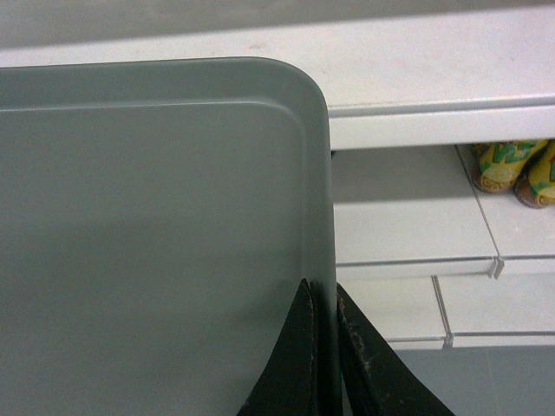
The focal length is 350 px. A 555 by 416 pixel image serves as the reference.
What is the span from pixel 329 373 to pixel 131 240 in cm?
7.7

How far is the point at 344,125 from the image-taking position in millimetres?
295

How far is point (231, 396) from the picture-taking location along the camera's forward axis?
0.316 ft

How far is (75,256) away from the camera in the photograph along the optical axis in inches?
4.52

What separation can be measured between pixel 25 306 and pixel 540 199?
66.7 centimetres

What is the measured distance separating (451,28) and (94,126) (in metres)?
0.363

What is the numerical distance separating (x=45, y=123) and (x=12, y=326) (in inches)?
3.50

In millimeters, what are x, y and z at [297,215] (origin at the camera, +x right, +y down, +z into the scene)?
(5, 0, 123)

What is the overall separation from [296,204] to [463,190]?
1.884ft

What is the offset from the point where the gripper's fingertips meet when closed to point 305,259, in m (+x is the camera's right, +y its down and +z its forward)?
(-0.001, -0.008, 0.010)

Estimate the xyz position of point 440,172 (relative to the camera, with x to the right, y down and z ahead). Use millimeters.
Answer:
(291, -79, 630)

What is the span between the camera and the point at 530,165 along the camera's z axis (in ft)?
1.786

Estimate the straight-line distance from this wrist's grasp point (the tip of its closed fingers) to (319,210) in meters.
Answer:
0.029

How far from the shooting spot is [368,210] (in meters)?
0.598

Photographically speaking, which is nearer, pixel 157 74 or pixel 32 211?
pixel 32 211

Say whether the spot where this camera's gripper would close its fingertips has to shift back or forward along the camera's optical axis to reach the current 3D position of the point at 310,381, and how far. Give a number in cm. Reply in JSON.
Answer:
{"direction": "back", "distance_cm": 3.7}

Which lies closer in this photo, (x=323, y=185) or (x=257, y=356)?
(x=257, y=356)

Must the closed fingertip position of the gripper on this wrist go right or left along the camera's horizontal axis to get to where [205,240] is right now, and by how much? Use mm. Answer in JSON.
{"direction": "left", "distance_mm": 35}

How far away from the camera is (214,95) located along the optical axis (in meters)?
0.147

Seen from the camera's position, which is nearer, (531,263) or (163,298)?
(163,298)

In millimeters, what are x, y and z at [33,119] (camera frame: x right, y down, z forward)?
(-111, -43, 152)

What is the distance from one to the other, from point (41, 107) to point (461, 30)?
14.89 inches

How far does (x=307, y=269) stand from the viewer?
0.109 metres

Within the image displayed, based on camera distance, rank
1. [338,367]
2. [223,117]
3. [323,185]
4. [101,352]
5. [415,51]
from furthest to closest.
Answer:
[415,51] → [223,117] → [323,185] → [101,352] → [338,367]

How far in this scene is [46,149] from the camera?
14.1 centimetres

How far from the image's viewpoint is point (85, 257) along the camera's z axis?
0.114m

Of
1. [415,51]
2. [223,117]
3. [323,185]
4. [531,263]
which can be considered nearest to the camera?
[323,185]
